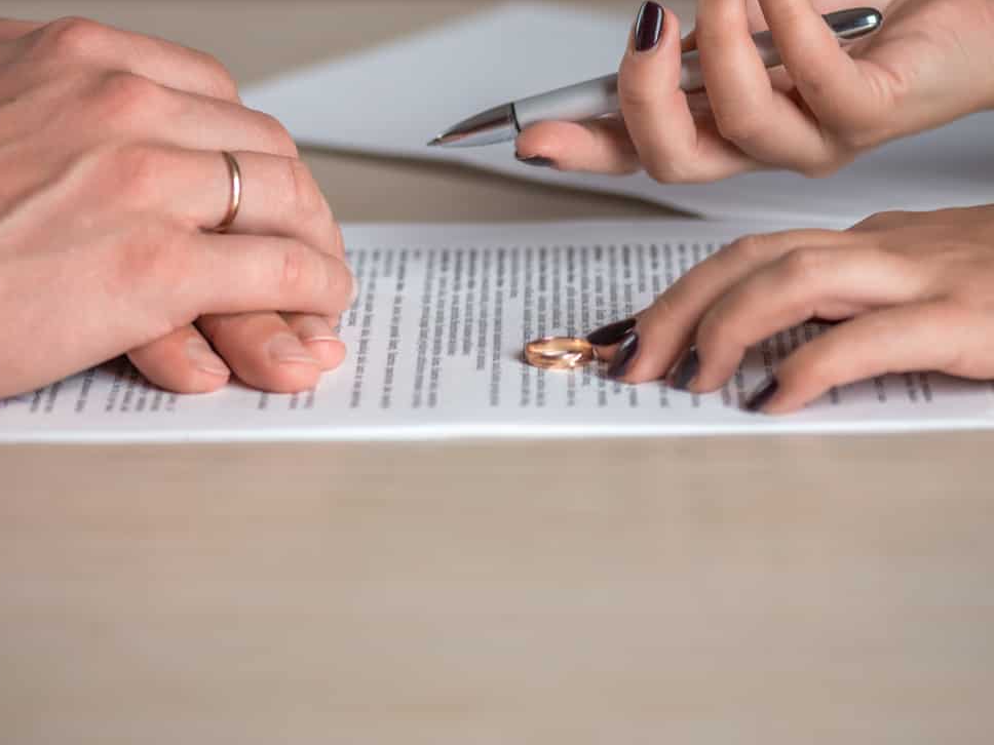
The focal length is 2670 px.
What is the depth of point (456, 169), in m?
0.880
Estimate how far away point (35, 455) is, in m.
0.669
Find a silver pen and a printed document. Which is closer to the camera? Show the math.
Silver pen: pixel (608, 90), depth ≈ 78.1 cm
Printed document: pixel (472, 352), depth ≈ 71.0 cm
Depths: 71.0 < 78.1
Closer to the camera: printed document
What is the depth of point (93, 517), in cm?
63.9
